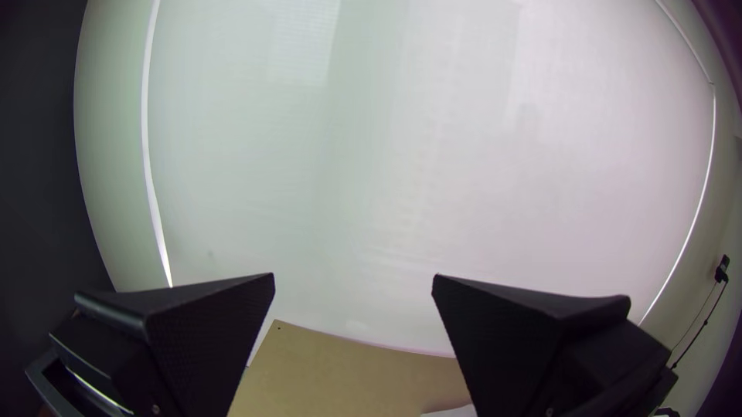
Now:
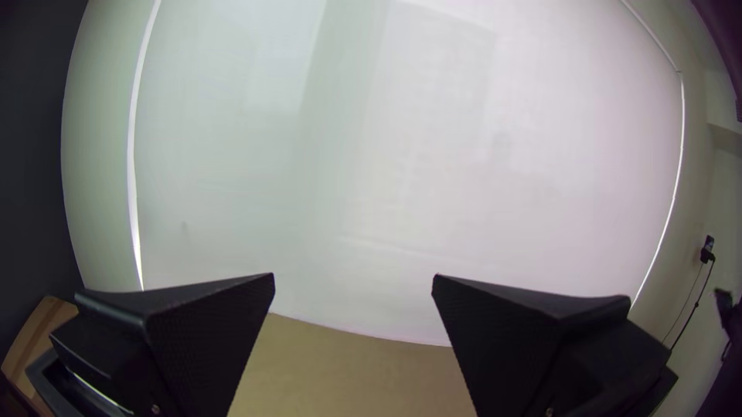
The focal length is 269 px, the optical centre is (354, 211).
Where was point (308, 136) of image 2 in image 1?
[321, 168]
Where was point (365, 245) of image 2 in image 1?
[380, 272]
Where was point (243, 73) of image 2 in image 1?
[248, 99]
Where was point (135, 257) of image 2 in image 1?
[159, 267]
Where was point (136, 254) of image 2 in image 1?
[159, 264]
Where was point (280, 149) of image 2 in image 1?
[293, 180]
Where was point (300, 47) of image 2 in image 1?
[308, 69]
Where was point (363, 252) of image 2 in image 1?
[378, 277]
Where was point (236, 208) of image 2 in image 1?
[254, 233]
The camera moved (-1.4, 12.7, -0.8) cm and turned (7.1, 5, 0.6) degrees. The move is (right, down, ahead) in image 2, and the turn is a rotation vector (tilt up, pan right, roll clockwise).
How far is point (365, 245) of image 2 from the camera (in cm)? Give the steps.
Same point in image 1: (380, 272)
Lens distortion: small
With the camera's turn undone = (380, 272) rotated by (-7.1, -5, -0.6) degrees = (358, 308)
Disparity in y = 308 - 245 = 63 px
Pixels from centre = 308 - 211 = 97 px
Depth = (focal length * move down - pixels from centre * move ahead) / disparity = (269 * 12.7 - 97 * (-0.8)) / 63 = (3416.3 - (-77.6)) / 63 = 3493.9 / 63 = 55.5 cm
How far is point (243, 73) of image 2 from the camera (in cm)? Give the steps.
Same point in image 1: (248, 99)
Lens distortion: too large to triangulate
Depth: about 46.3 cm
